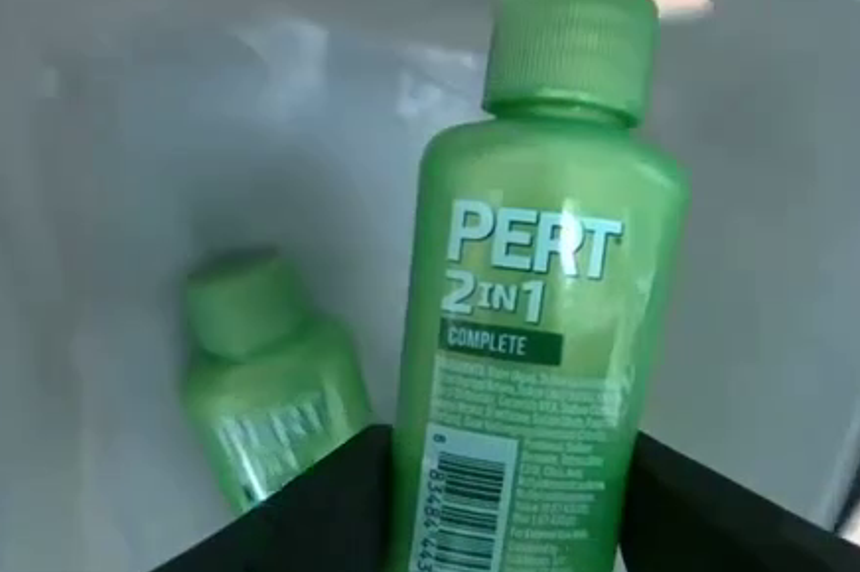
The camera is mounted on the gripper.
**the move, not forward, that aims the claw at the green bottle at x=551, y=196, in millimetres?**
Right: 3mm, then up: 45mm.

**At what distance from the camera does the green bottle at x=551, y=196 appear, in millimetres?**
76mm.

